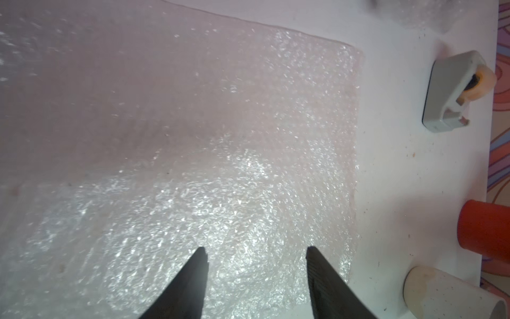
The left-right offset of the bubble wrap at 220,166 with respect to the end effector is 3 centimetres left.
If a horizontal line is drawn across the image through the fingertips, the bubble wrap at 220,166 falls above it.
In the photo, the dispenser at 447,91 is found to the right of the gripper.
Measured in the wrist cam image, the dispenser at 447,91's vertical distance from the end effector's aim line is 5 centimetres up.
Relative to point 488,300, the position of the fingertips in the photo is higher.
